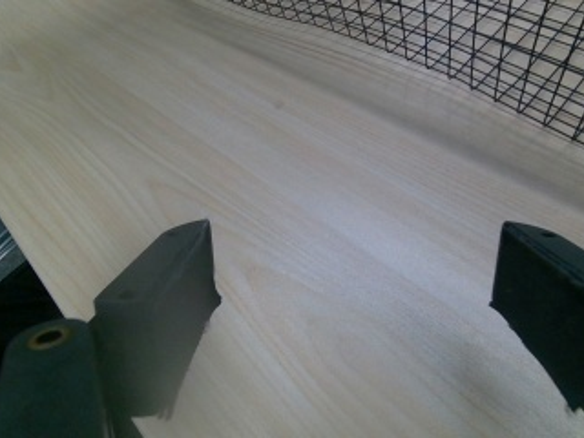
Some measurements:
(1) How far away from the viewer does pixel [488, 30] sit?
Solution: approx. 20.7cm
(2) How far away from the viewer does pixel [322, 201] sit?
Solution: approx. 17.9cm
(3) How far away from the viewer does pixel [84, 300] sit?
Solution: approx. 19.0cm
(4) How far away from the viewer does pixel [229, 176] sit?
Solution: approx. 20.4cm
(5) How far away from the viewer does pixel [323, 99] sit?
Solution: approx. 21.3cm
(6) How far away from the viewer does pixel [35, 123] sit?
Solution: approx. 28.1cm
